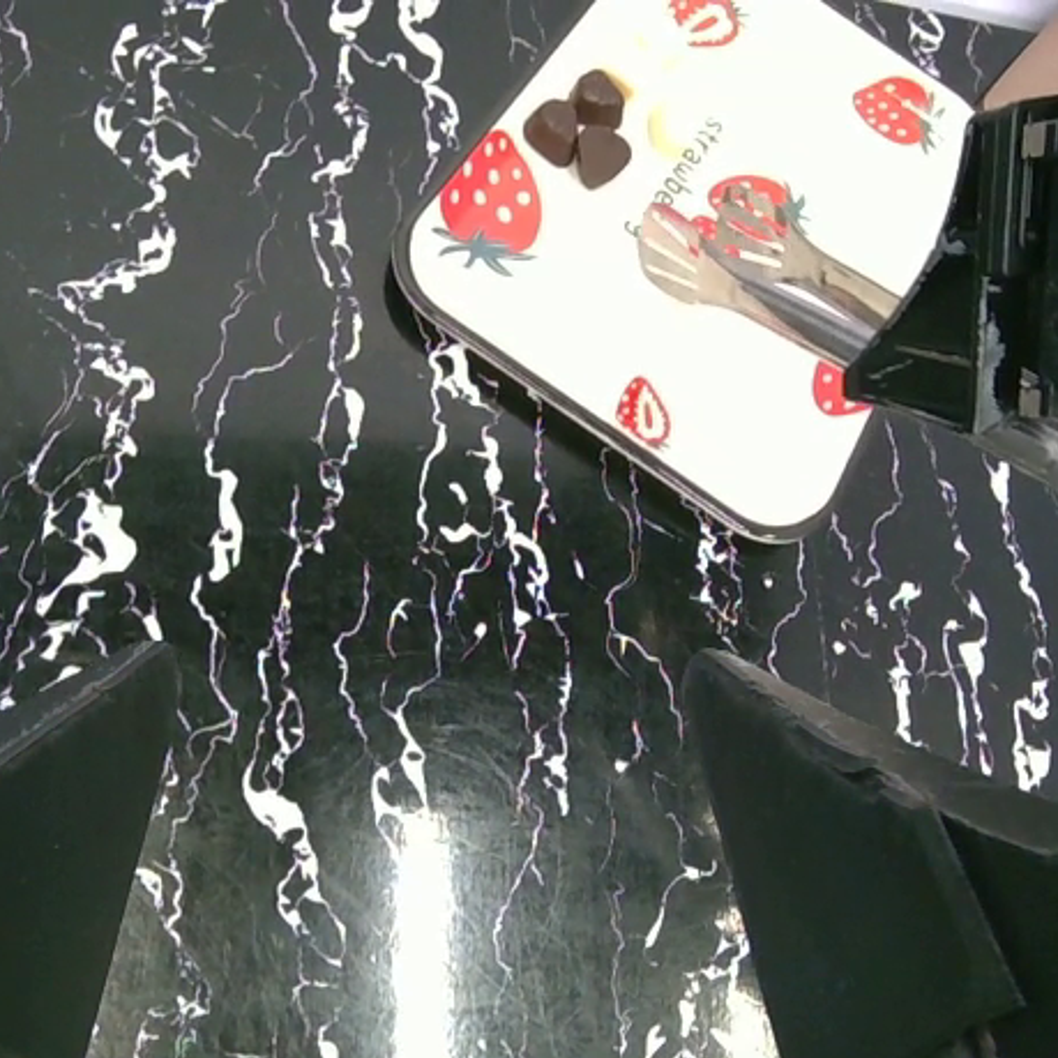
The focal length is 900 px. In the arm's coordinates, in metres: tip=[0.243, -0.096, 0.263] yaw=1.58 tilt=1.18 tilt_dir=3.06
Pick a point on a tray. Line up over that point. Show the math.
Tray: pixel (614, 312)
Spot straight below the gripper: (311, 779)
Gap right in the image ≈ 0.146 m
Gap up in the image ≈ 0.247 m
Image right, in the arm's axes = (cos(yaw), sin(yaw)) = (cos(1.58), sin(1.58)) = (-0.009, 1.000)
Image up, in the arm's axes = (-sin(yaw), cos(yaw)) = (-1.000, -0.009)
Move = gap right · image right + gap up · image up = 0.146 · (-0.009, 1.000) + 0.247 · (-1.000, -0.009) = (-0.248, 0.144) m
New position = tip + move = (0.243, -0.096) + (-0.248, 0.144) = (-0.005, 0.048) m
Distance to move = √((-0.248)² + 0.144²) = 0.287 m
Lined up before the move (within 0.02 m)? 0.287 ≥ 0.02, so no
